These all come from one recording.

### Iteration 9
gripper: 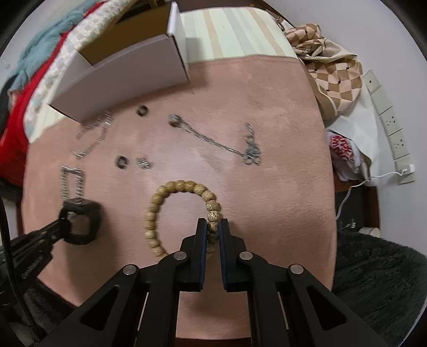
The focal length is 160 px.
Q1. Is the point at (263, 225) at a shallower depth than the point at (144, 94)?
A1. yes

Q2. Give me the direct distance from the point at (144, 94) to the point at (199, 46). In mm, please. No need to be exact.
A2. The Euclidean distance from the point at (144, 94) to the point at (199, 46) measures 105 millimeters.

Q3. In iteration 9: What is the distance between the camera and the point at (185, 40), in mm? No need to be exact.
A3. In camera coordinates, the point at (185, 40) has a depth of 178 millimeters.

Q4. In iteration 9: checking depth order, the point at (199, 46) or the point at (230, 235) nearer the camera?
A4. Of the point at (199, 46) and the point at (230, 235), the shallower in depth is the point at (230, 235).


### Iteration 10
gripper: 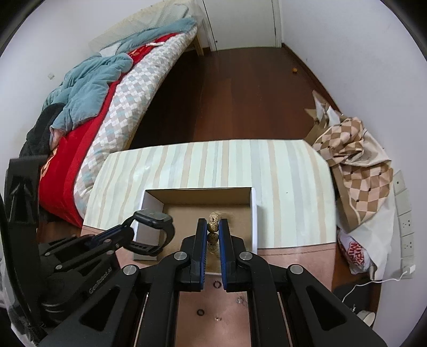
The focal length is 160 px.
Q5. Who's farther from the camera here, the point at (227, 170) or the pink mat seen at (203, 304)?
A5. Comparing the pink mat seen at (203, 304) and the point at (227, 170), the more distant object is the point at (227, 170).

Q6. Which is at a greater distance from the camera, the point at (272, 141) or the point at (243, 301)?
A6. From the camera's viewpoint, the farther of the point at (272, 141) and the point at (243, 301) is the point at (272, 141).

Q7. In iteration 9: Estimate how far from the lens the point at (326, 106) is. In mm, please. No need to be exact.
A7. The distance between the lens and the point at (326, 106) is 379 millimeters.

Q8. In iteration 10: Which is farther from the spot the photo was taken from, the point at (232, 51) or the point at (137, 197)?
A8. Comparing how far the point at (232, 51) and the point at (137, 197) are from the camera, the farther is the point at (232, 51).


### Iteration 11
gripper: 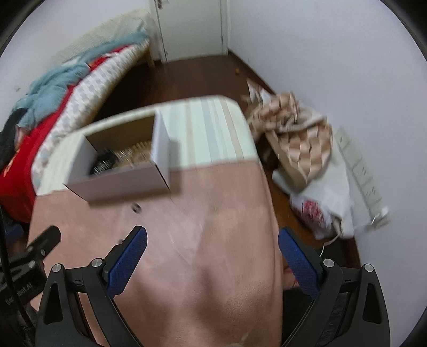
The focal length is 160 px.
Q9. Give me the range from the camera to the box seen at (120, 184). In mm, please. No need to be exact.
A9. From where the picture was taken, the box seen at (120, 184) is about 220 millimeters away.

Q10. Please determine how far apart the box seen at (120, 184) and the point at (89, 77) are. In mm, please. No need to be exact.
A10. Between the box seen at (120, 184) and the point at (89, 77), the distance is 892 millimeters.

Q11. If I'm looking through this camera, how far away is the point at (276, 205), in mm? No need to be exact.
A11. The estimated depth of the point at (276, 205) from the camera is 684 millimeters.


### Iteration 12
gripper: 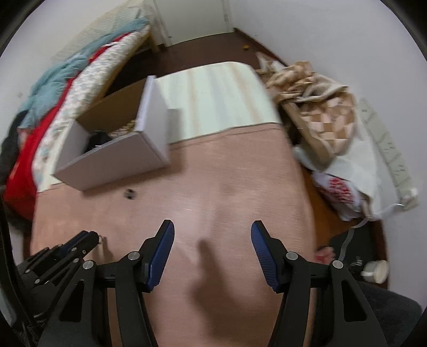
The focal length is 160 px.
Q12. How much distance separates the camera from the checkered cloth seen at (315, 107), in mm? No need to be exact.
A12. The distance between the lens and the checkered cloth seen at (315, 107) is 492 millimeters.


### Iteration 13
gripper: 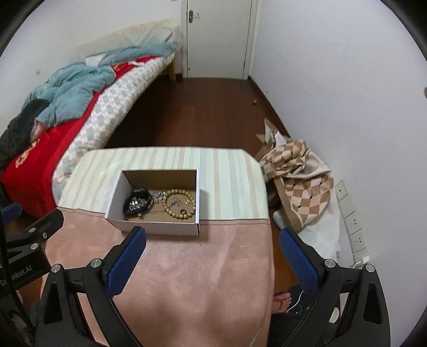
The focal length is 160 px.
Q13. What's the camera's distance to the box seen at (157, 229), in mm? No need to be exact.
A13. From the viewpoint of this photo, the box seen at (157, 229) is 285 millimeters away.

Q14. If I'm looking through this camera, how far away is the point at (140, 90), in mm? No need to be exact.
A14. Along the camera's viewing axis, the point at (140, 90) is 842 millimeters out.

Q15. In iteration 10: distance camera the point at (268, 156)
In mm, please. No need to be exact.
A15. The point at (268, 156) lies at roughly 310 millimeters from the camera.


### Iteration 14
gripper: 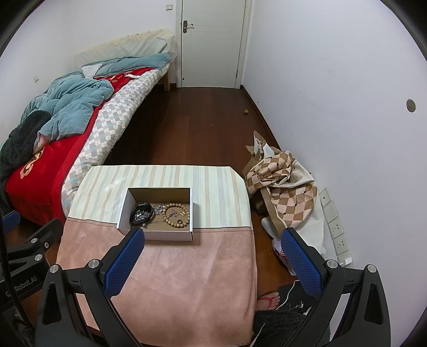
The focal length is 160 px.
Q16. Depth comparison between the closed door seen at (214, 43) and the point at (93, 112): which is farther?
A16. Between the closed door seen at (214, 43) and the point at (93, 112), the greater distance from the camera belongs to the closed door seen at (214, 43).

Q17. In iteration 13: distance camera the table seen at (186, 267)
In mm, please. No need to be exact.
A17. The depth of the table seen at (186, 267) is 280 millimeters.

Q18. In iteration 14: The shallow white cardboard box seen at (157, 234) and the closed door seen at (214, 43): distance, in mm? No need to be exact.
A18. The real-world distance between the shallow white cardboard box seen at (157, 234) and the closed door seen at (214, 43) is approximately 2248 millimeters.

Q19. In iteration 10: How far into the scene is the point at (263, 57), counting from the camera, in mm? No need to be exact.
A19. The point at (263, 57) has a depth from the camera of 1343 millimeters.

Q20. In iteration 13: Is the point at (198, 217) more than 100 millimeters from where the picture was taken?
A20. yes

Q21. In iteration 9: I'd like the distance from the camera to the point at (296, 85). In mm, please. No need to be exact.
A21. The z-distance from the camera to the point at (296, 85) is 148 millimeters.

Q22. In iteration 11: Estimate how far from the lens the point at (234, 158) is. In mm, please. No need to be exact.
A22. Measured from the camera, the point at (234, 158) is 278 millimeters away.

